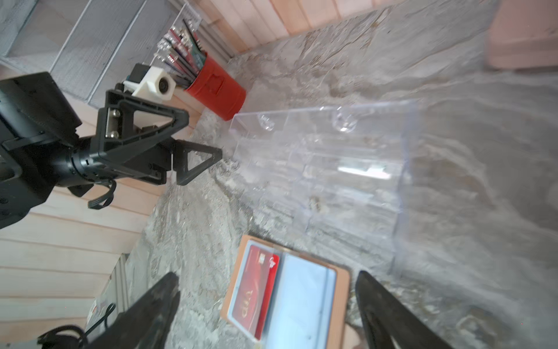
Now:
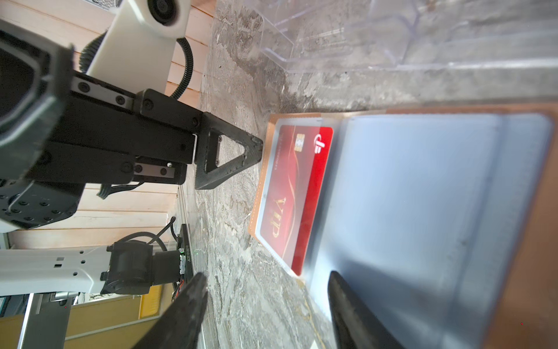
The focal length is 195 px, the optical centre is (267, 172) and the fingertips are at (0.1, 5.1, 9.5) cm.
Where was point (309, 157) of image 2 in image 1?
[266, 269]
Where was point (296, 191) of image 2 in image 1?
[259, 288]
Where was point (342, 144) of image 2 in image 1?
[282, 266]
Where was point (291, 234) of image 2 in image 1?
[255, 314]
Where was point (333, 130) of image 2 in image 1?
[278, 257]
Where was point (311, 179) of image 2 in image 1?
[267, 283]
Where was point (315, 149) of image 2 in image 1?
[270, 265]
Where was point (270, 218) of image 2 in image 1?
[240, 304]
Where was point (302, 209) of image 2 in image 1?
[261, 300]
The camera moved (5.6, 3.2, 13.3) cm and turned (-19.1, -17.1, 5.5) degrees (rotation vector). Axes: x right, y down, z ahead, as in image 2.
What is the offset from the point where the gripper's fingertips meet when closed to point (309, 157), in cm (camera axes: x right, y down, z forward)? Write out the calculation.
Same point in image 1: (266, 269)
Lens distortion: small, but non-square pixels can throw off triangulation
Depth by eye: about 12.5 cm
Right of the camera = (x - centre x) * depth / focal length = (309 - 267) * 12.5 / 195 = 2.7 cm
Down from the camera = (y - centre y) * depth / focal length = (157 - 172) * 12.5 / 195 = -1.0 cm
Offset = (right, down, depth) - fingertips = (2.7, -1.0, 12.5) - (0.1, 5.1, 9.5) = (2.6, -6.1, 3.0) cm
Between the fingers? no
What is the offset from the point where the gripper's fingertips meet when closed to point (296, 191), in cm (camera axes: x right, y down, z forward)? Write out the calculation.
Same point in image 1: (259, 288)
Lens distortion: small
Without the rotation = (259, 288) rotated by (19.1, 17.1, -5.5) degrees = (323, 212)
Parallax in x = 323 - 296 = 27 px
Pixels from centre = 323 - 267 = 56 px
Depth = (focal length * move right - pixels from centre * move ahead) / parallax = (195 * 5.6 - 56 * 13.3) / 27 = (1092 - 744.8) / 27 = 347.2 / 27 = 12.9 cm
Right of the camera = (x - centre x) * depth / focal length = (296 - 267) * 12.9 / 195 = 1.9 cm
Down from the camera = (y - centre y) * depth / focal length = (191 - 172) * 12.9 / 195 = 1.3 cm
Offset = (right, down, depth) - fingertips = (1.9, 1.3, 12.9) - (0.1, 5.1, 9.5) = (1.8, -3.8, 3.4) cm
Between the fingers? no
